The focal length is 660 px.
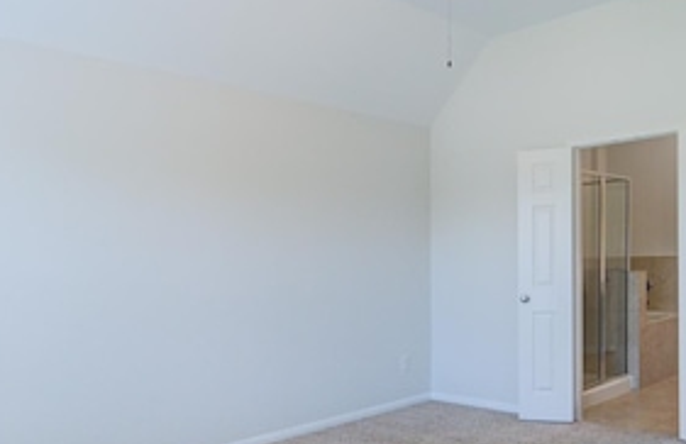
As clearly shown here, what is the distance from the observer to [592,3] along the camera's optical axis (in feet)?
14.7

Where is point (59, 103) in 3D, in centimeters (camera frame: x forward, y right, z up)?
(386, -146, 61)

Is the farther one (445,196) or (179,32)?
(445,196)

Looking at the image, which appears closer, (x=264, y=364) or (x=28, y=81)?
(x=28, y=81)

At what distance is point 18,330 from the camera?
12.0 ft

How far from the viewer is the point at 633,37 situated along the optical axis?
14.2ft

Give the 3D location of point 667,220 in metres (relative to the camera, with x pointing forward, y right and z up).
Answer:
(7.00, 3.73, 0.02)

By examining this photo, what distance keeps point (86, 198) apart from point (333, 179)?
1778mm

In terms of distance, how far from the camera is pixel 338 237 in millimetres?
5080

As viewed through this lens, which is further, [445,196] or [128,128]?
[445,196]

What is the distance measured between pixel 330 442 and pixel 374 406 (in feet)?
2.71

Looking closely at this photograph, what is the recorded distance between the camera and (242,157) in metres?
4.59

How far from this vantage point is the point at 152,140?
13.7 feet

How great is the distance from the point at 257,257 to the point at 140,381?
109cm

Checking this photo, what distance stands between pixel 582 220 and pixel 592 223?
75cm

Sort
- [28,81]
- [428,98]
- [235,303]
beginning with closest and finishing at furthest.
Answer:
[28,81] → [235,303] → [428,98]

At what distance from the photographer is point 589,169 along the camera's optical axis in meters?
5.68

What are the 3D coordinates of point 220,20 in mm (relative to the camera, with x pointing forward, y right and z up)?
(4120, -670, 1169)

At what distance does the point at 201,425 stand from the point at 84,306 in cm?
104

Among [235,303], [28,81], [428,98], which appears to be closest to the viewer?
[28,81]

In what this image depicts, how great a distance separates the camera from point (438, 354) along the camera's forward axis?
5.59m

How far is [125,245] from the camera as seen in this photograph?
13.3 feet

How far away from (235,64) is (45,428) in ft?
7.79
